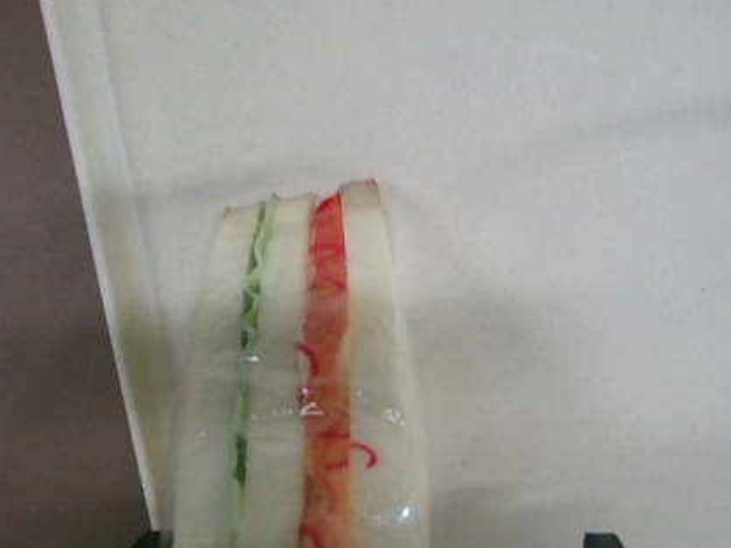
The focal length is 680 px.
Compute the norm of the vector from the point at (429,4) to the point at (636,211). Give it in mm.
85 millimeters

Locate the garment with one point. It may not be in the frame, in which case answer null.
null

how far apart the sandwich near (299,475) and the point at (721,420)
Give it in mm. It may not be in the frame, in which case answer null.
137 millimeters

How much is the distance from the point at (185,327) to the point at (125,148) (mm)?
55 millimeters

